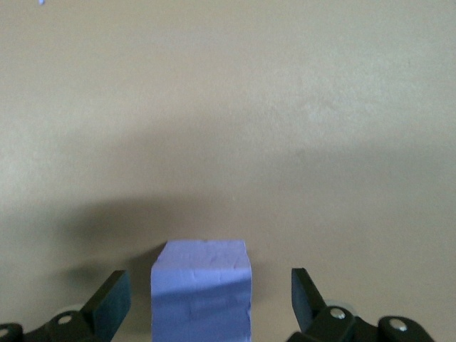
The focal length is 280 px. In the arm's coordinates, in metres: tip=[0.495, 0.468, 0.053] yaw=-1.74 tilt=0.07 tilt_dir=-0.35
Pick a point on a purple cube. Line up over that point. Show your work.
Purple cube: at (201, 292)
Going straight down, the gripper lands at: (211, 272)
Error right in the image ≈ -0.007 m
Error up in the image ≈ -0.009 m
Image right, in the arm's axes = (cos(yaw), sin(yaw)) = (cos(-1.74), sin(-1.74)) = (-0.168, -0.986)
Image up, in the arm's axes = (-sin(yaw), cos(yaw)) = (0.986, -0.168)
Move = error right * image right + error up * image up = -0.007 * (-0.168, -0.986) + (-0.009) * (0.986, -0.168) = (-0.008, 0.008) m
Goal = tip + move = (0.495, 0.468) + (-0.008, 0.008) = (0.487, 0.476) m
Distance to move = sqrt((-0.008)^2 + 0.008^2) = 0.011 m
Lined up already (within 0.02 m)? 0.011 < 0.02, so yes
